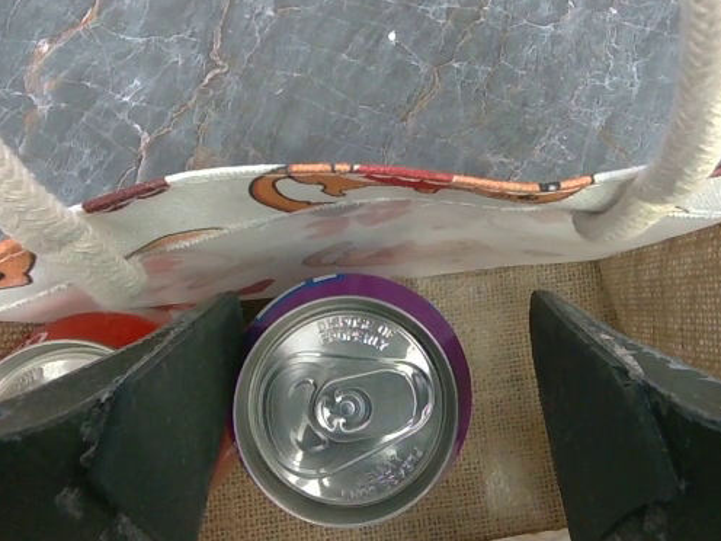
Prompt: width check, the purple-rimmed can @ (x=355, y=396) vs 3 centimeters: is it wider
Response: Yep.

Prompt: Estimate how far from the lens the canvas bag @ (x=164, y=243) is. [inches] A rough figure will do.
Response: 5

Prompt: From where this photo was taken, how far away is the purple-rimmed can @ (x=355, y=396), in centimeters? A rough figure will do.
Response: 13

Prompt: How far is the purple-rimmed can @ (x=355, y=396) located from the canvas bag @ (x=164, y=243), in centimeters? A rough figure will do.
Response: 6

